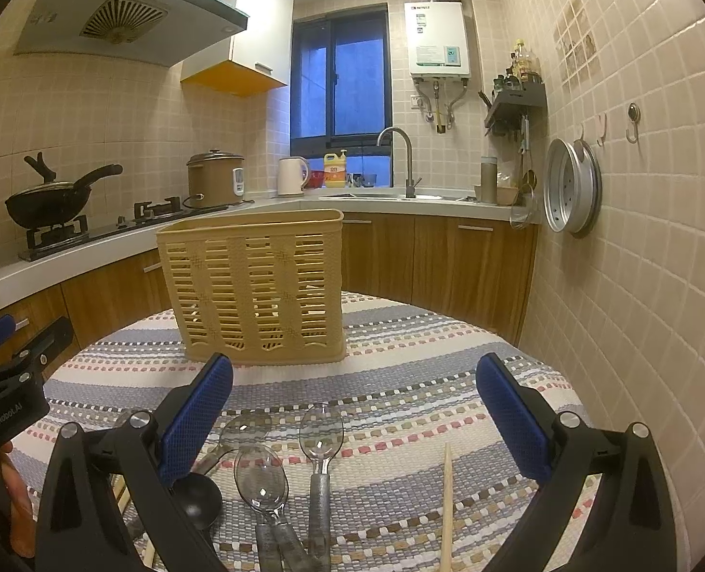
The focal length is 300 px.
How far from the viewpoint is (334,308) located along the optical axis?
0.287 metres

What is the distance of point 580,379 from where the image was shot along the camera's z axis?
54.2 centimetres

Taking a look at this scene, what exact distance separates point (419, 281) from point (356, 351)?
38.15 inches

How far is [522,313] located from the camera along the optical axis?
114.4 centimetres

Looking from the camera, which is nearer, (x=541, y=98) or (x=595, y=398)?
(x=595, y=398)

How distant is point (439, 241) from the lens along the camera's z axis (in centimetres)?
115.9

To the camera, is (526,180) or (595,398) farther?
(526,180)

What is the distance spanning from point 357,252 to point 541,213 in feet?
2.599

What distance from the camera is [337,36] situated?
4.991 feet

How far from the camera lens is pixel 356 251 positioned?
4.237 ft

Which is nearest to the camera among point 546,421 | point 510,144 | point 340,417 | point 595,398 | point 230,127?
point 546,421

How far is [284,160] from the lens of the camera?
5.316ft

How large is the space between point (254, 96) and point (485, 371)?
6.504 feet

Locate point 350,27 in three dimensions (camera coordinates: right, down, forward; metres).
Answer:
(-0.025, -1.777, 1.463)

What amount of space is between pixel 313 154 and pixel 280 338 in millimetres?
1830

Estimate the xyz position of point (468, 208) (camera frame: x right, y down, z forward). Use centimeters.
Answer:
(45.6, -30.4, 107.4)

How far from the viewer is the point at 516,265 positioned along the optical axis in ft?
3.570

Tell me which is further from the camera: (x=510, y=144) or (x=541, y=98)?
(x=510, y=144)

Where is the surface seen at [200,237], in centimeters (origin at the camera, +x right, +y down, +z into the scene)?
(-14.0, -4.3, 24.6)

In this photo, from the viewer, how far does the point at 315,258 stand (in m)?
0.262

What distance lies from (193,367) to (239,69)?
4.740 ft

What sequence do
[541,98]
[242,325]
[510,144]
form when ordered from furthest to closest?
[510,144], [541,98], [242,325]

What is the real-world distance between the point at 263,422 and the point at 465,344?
0.778 feet
